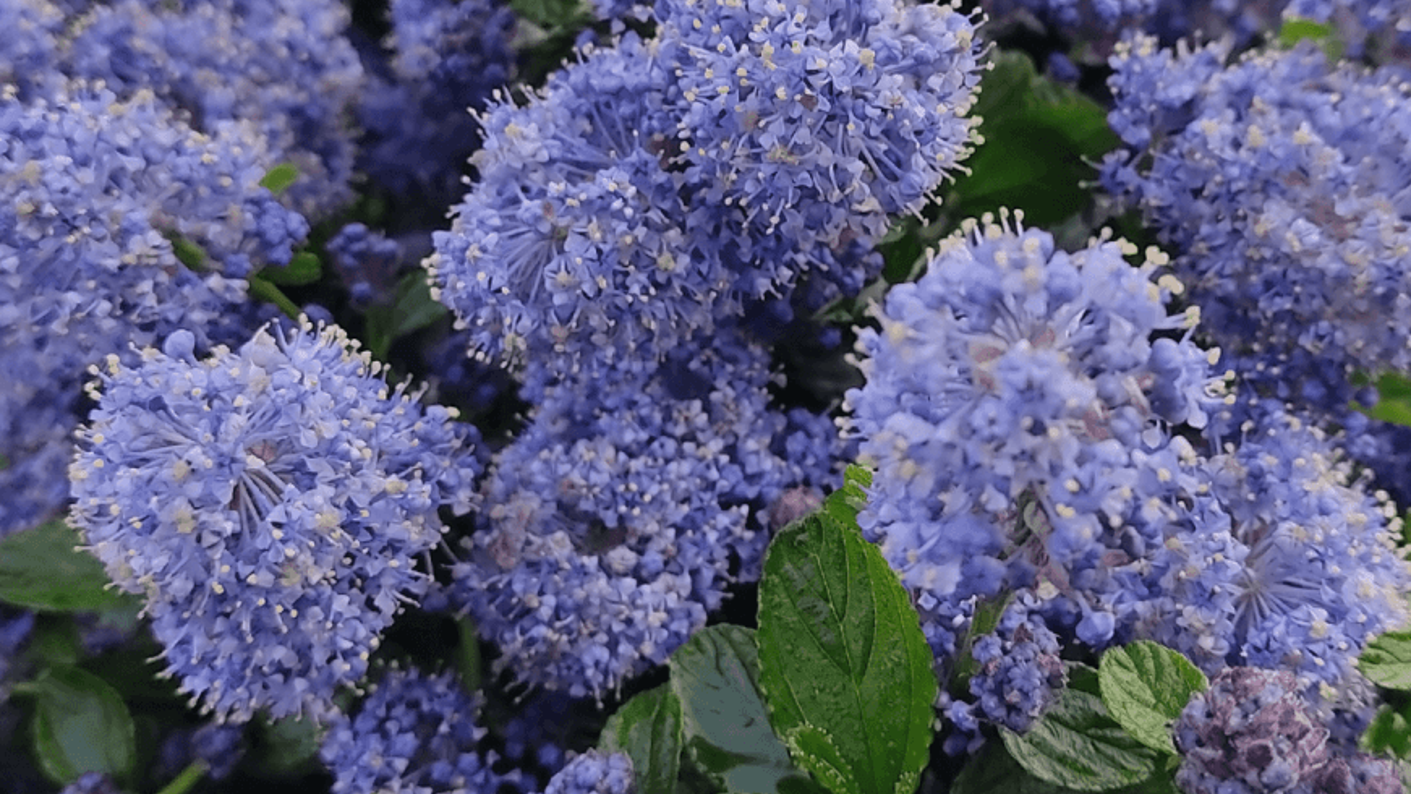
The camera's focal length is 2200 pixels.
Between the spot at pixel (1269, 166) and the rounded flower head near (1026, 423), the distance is 65mm.
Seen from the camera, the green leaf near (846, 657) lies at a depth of 217mm.
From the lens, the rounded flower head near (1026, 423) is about 188mm away.
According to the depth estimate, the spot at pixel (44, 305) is 235mm from the camera.
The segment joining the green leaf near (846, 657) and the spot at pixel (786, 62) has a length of 59mm.
